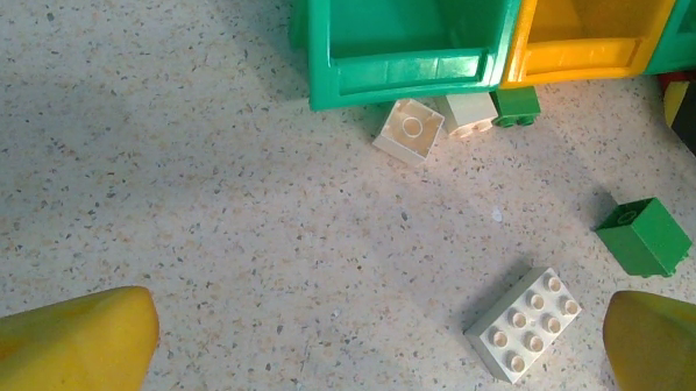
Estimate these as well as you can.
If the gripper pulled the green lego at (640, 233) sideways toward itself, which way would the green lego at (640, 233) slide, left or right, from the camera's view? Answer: Left
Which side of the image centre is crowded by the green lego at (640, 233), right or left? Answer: Right
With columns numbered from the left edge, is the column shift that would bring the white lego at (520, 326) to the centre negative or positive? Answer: Negative
